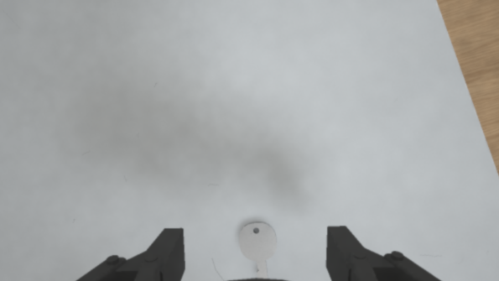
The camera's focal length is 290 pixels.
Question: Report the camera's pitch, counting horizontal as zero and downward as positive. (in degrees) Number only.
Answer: 82

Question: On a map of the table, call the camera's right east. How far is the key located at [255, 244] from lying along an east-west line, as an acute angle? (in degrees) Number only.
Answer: 83

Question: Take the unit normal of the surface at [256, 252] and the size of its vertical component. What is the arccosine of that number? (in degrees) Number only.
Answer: 0

